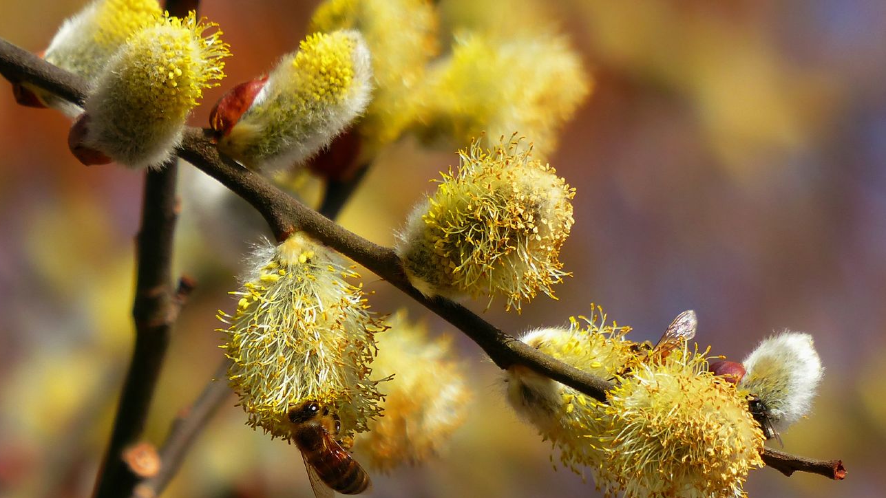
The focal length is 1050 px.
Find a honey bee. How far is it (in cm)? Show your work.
Pixel: (325, 454)
Endpoints: (302, 403), (343, 493)
Size in pixels = sqrt((343 - 302)**2 + (493 - 403)**2) = 99 px
Real size ~ 1.3 cm
Depth = focal length * real size / size in pixels = 1050 * 1.3 / 99 = 13.8 cm
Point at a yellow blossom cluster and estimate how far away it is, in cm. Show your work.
Pixel: (490, 228)
Endpoints: (412, 280), (565, 181)
Size in pixels = sqrt((565 - 412)**2 + (280 - 181)**2) = 182 px
Real size ~ 2.0 cm
Depth = focal length * real size / size in pixels = 1050 * 2.0 / 182 = 11.5 cm
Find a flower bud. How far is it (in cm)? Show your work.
Pixel: (301, 338)
Endpoints: (287, 239), (343, 431)
Size in pixels = sqrt((343 - 287)**2 + (431 - 239)**2) = 200 px
Real size ~ 2.2 cm
Depth = focal length * real size / size in pixels = 1050 * 2.2 / 200 = 11.6 cm
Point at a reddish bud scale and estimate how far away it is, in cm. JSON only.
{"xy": [235, 106], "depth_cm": 11.9}
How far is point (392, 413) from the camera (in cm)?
14.8
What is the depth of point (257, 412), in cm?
11.4
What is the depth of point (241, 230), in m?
0.163
